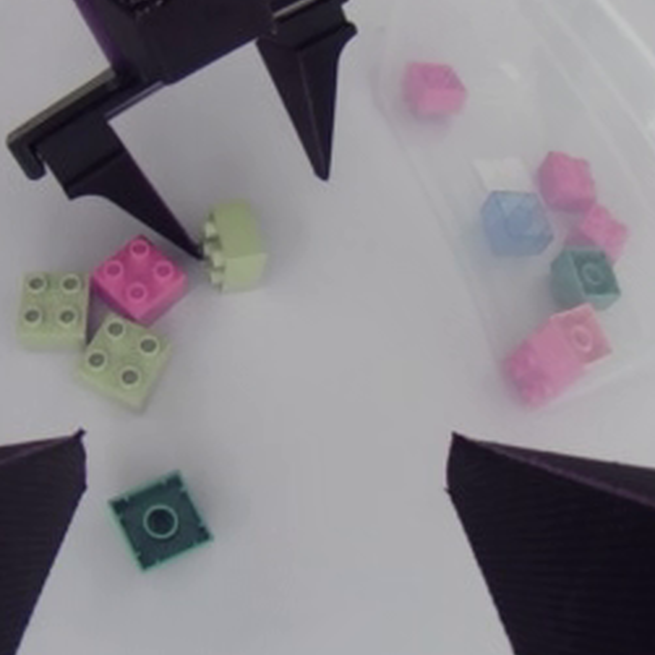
the pink brick located at <137, 280> physical width = 0.035 metres
